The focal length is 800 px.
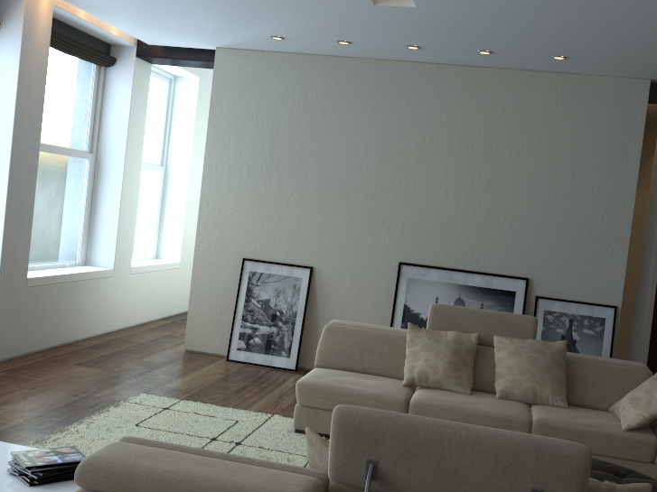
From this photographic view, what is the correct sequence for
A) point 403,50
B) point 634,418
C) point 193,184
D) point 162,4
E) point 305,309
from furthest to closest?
1. point 193,184
2. point 305,309
3. point 403,50
4. point 162,4
5. point 634,418

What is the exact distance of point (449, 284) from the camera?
7334mm

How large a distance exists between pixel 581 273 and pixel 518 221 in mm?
722

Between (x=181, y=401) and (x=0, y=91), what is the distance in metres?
2.89

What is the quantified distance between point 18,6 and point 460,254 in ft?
14.1

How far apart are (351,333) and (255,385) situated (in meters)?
1.26

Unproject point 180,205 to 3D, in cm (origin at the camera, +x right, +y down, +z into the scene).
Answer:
(-187, -51, 1011)

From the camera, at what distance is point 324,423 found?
212 inches

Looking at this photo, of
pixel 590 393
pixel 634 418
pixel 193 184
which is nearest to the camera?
pixel 634 418

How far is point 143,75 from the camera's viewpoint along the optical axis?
27.9ft

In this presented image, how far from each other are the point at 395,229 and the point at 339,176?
73 cm

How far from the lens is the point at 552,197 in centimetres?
716

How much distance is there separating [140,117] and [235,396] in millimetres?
3629

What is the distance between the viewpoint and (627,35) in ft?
18.4

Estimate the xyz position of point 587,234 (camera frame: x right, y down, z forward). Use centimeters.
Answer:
(230, -10, 711)

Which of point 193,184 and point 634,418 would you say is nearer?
point 634,418

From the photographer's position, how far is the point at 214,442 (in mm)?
5029

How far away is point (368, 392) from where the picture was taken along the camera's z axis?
534cm

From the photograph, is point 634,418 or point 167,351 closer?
point 634,418

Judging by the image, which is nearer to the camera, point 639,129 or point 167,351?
point 639,129

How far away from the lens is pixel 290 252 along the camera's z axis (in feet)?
25.2

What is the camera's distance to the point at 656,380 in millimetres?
5197

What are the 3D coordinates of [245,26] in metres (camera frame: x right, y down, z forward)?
(-0.70, -1.84, 6.73)
